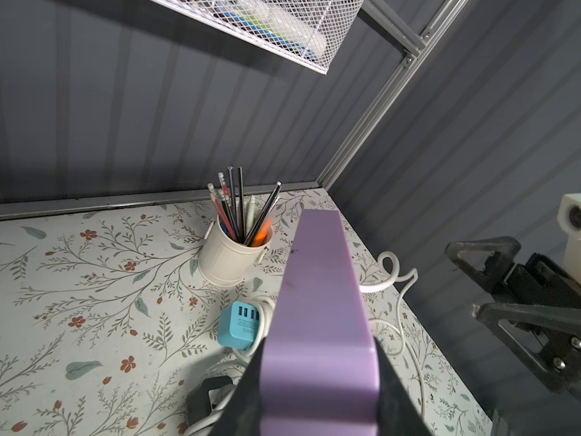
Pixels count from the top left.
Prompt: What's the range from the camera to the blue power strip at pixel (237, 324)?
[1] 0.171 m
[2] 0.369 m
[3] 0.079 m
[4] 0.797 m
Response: 2

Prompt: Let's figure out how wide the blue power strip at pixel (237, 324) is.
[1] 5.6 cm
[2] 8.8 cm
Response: 1

